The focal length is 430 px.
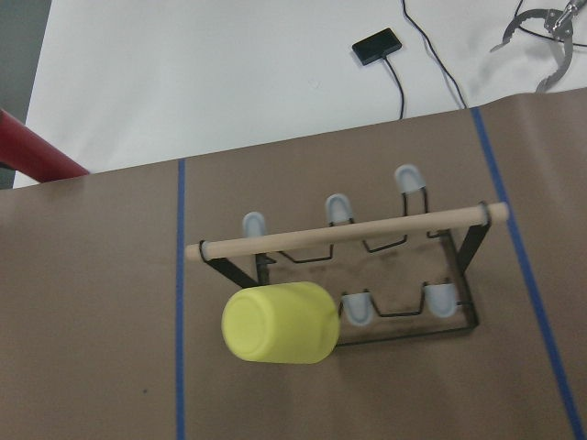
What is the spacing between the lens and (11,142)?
605mm

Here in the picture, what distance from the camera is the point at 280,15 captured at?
0.817m

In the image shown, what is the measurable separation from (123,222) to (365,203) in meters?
0.334

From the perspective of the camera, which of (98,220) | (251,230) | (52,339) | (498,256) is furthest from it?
(98,220)

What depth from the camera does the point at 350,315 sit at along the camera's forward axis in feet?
1.087

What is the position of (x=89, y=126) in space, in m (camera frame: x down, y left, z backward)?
(-0.181, 0.390, -0.813)

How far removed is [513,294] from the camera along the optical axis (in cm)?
45.6

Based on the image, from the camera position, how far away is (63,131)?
0.823 metres

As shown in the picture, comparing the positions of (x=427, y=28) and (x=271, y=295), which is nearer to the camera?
(x=271, y=295)

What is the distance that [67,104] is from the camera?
848 millimetres

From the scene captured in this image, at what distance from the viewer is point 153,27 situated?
0.877 metres

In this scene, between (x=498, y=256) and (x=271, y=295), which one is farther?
(x=498, y=256)

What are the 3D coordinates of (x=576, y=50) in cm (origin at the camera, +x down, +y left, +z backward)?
(-26.7, -44.2, -66.1)

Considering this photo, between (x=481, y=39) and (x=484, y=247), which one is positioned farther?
(x=481, y=39)

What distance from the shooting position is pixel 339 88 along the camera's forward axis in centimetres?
72.3

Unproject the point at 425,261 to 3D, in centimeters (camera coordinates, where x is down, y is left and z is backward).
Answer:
(4.6, -15.0, -48.7)

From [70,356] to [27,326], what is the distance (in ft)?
0.275

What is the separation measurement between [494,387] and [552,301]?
110 mm

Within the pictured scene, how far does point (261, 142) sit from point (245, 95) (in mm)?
107

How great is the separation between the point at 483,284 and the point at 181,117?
576mm

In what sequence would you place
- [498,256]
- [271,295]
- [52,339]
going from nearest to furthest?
1. [271,295]
2. [498,256]
3. [52,339]

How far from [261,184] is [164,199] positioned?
0.141m

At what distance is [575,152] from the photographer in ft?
1.624
